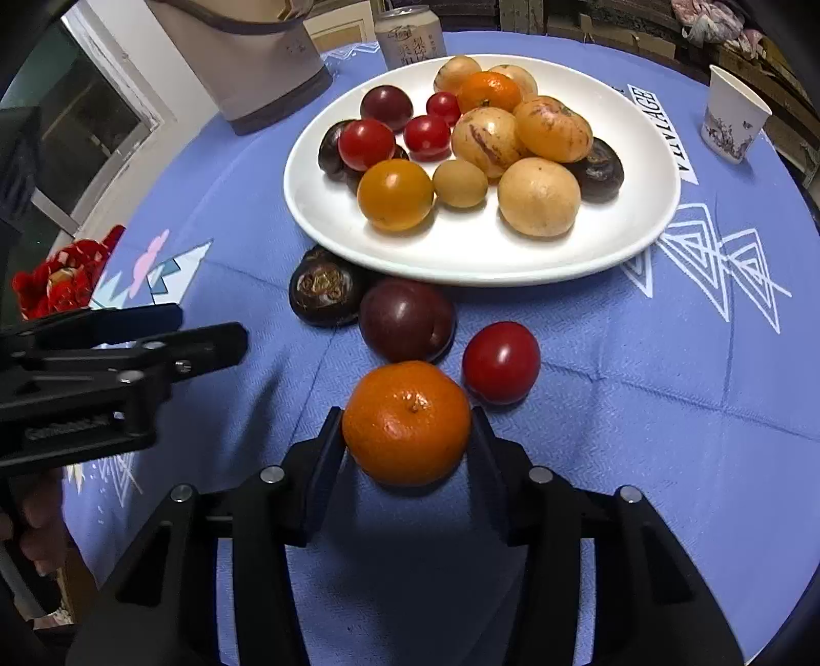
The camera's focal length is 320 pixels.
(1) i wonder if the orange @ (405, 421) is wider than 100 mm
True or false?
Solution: False.
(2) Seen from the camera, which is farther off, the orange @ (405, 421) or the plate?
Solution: The plate is further.
